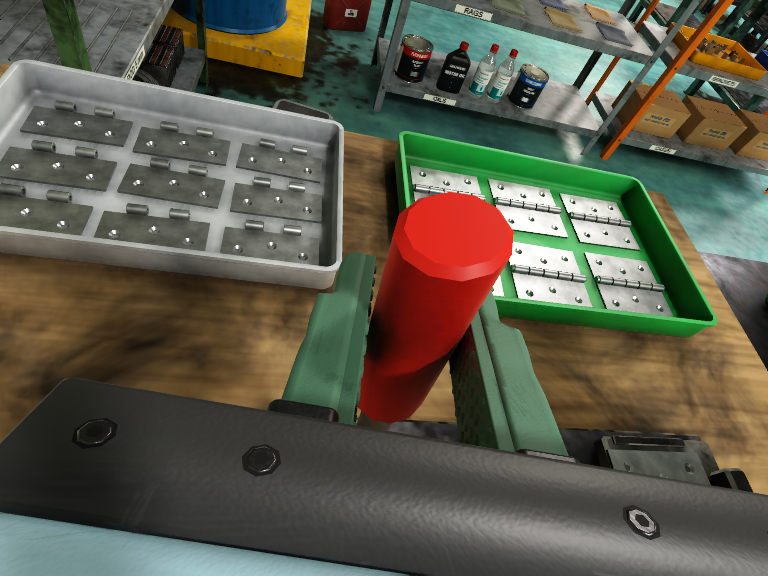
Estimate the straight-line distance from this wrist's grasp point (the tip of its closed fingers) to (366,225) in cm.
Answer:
40.1

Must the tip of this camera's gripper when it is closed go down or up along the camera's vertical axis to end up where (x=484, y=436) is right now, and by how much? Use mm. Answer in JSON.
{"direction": "down", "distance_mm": 29}

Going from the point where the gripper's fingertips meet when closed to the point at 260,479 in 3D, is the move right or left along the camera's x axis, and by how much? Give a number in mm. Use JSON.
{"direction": "left", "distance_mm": 24}

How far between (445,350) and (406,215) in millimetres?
38

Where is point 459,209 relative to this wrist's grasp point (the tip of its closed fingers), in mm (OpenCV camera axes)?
(7, -17, -54)

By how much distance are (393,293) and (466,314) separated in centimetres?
1.7

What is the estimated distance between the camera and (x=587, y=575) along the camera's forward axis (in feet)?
0.171

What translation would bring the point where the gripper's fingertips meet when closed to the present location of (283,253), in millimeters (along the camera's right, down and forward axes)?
(-115, -37, 327)

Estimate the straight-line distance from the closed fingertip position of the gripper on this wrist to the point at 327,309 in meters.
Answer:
0.046

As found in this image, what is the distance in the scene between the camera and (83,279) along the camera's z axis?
41.3 centimetres

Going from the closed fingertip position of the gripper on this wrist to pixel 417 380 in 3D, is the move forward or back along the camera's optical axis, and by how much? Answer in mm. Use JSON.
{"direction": "back", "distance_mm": 25}

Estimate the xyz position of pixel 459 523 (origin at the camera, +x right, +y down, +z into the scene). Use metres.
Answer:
(0.009, 0.028, 0.055)

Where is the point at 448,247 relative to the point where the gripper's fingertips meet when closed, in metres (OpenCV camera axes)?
(0.004, -0.009, -0.060)

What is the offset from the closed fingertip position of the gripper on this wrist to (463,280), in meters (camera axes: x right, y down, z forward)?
(0.007, -0.002, -0.063)

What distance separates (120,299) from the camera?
411 mm

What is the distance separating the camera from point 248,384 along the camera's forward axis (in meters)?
0.395

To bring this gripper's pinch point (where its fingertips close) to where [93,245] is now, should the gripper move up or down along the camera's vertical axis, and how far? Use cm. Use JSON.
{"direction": "up", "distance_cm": 3.8}

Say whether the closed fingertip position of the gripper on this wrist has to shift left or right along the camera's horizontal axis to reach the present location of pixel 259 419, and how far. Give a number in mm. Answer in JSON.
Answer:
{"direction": "left", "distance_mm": 26}

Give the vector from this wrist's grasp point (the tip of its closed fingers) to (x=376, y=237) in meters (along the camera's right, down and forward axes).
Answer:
(-0.018, -0.060, 0.385)

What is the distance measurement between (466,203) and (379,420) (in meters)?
0.086
